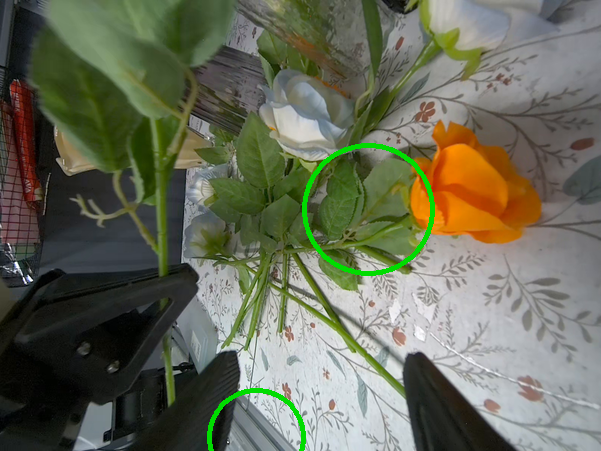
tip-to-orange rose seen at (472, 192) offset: right by 73 mm, up by 44 mm, forward by 56 mm
